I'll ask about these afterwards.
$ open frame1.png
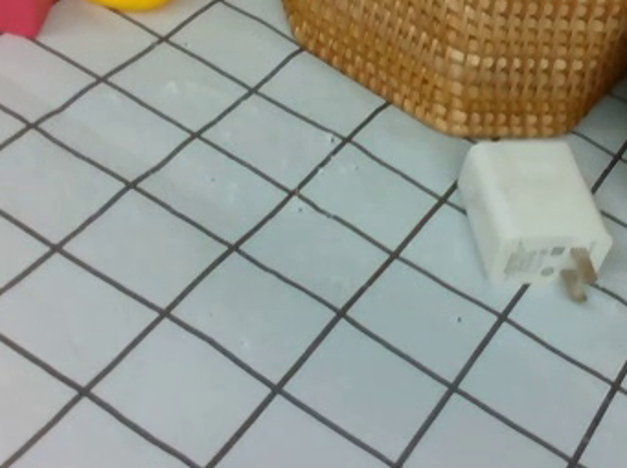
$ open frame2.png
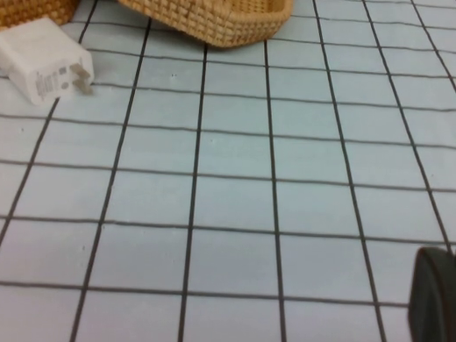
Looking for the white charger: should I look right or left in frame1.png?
right
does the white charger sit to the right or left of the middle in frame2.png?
left
